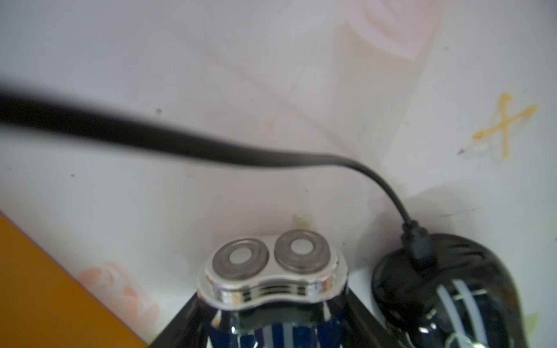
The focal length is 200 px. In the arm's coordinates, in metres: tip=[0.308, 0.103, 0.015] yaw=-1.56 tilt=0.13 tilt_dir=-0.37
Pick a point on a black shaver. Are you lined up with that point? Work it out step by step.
Black shaver: at (452, 286)
Spot straight below the gripper: (273, 277)
Error right in the image: about 0.067 m
Error up in the image: about 0.020 m (as if seen from straight overhead; perspective puts the point's pixel below the landing spot)
Image right, in the arm's axes = (cos(yaw), sin(yaw)) = (cos(-1.56), sin(-1.56)) = (0.011, -1.000)
Image up, in the arm's axes = (-sin(yaw), cos(yaw)) = (1.000, 0.011)
Move = error right * image right + error up * image up = 0.067 * (0.011, -1.000) + 0.020 * (1.000, 0.011) = (0.021, -0.067) m
Target = tip + move = (0.308, 0.103) + (0.021, -0.067) = (0.329, 0.036) m
Distance to move = sqrt(0.021^2 + (-0.067)^2) = 0.070 m
Lined up (within 0.02 m)? 0.070 >= 0.02, so no
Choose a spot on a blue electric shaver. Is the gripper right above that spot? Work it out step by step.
Blue electric shaver: at (272, 280)
Spot straight below the gripper: (273, 277)
Error right in the image: about -0.002 m
Error up in the image: about 0.029 m
Image right, in the arm's axes = (cos(yaw), sin(yaw)) = (cos(-1.56), sin(-1.56)) = (0.011, -1.000)
Image up, in the arm's axes = (-sin(yaw), cos(yaw)) = (1.000, 0.011)
Move = error right * image right + error up * image up = -0.002 * (0.011, -1.000) + 0.029 * (1.000, 0.011) = (0.029, 0.002) m
Target = tip + move = (0.308, 0.103) + (0.029, 0.002) = (0.337, 0.105) m
Distance to move = sqrt(0.029^2 + 0.002^2) = 0.029 m
Lined up (within 0.02 m)? 0.029 >= 0.02, so no
